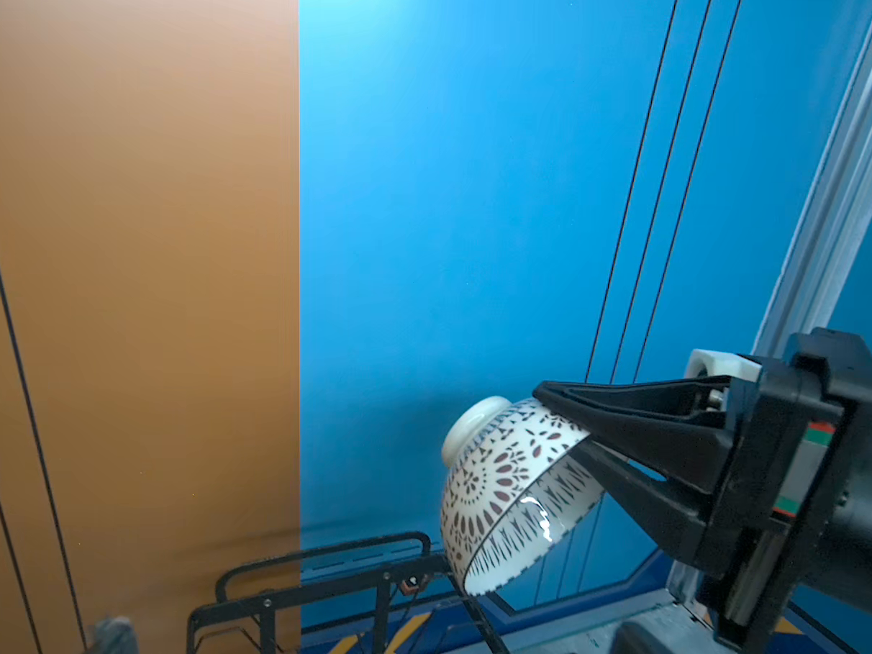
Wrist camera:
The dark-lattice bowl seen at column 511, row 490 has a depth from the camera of 8 in.
